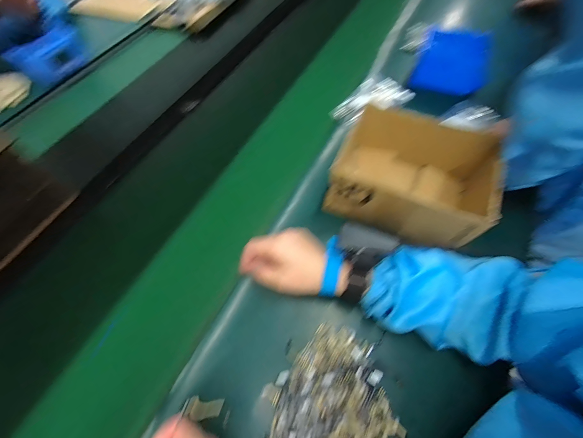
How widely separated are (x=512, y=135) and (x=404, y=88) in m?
0.30

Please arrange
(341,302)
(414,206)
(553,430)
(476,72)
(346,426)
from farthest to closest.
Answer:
1. (476,72)
2. (341,302)
3. (414,206)
4. (346,426)
5. (553,430)

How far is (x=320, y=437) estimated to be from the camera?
28.5cm

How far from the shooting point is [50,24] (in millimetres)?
757

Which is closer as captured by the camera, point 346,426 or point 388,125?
point 346,426

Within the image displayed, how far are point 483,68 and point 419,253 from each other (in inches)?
19.00

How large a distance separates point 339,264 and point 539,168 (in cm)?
28.5

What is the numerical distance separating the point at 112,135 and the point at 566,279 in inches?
33.17

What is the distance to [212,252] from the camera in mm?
429

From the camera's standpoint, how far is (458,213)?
315 mm

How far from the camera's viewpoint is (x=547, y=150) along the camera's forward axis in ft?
1.03

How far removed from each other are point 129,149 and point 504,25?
1.50 meters

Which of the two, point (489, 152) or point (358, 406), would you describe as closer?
point (358, 406)

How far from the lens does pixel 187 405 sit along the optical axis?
257 millimetres

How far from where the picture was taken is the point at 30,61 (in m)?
0.62

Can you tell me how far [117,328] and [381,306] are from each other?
0.36 metres

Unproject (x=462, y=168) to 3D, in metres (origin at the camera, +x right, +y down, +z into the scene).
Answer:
(0.272, -0.081, 0.424)

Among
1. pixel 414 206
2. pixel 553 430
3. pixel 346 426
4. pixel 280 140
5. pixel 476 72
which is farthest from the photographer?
pixel 476 72

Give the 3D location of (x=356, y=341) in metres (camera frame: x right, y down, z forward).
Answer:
(0.082, 0.155, 0.337)

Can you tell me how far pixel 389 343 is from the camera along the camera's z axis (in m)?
0.33

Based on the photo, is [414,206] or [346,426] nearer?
[346,426]

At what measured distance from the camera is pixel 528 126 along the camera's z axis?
313 mm

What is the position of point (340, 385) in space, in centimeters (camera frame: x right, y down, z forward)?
(5.6, 18.9, 30.4)
